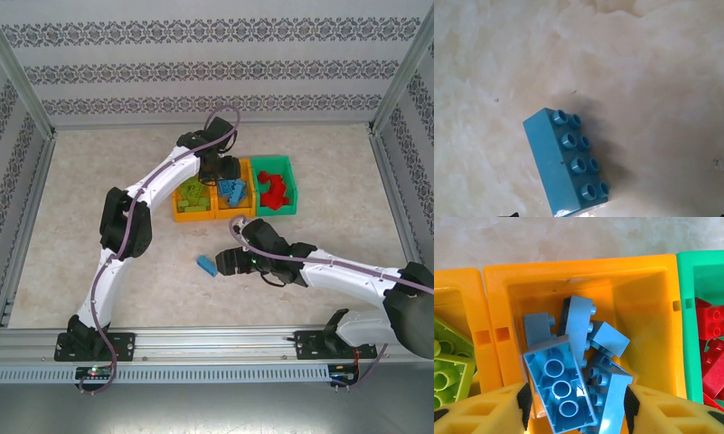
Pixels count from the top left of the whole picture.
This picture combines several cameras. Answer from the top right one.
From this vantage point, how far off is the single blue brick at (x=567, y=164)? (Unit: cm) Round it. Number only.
15
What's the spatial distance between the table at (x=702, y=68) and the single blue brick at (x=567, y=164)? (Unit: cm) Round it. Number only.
9
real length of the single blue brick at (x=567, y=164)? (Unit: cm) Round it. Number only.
6
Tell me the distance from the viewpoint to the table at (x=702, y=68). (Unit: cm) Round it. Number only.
15
